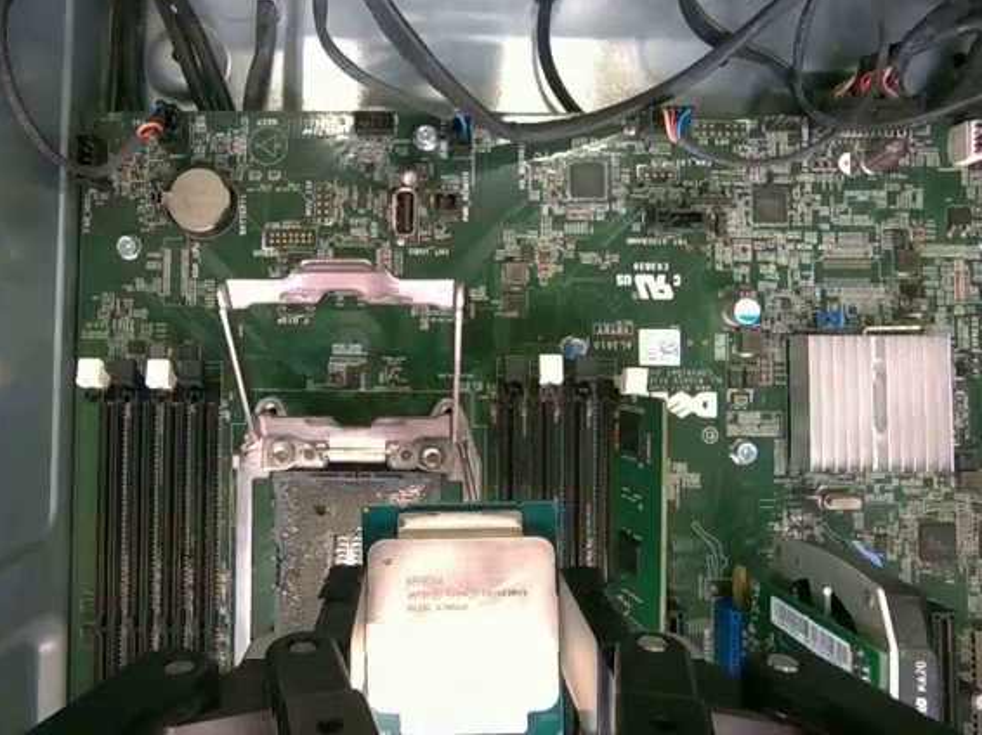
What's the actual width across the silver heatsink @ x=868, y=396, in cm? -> That'd be about 4.6 cm.
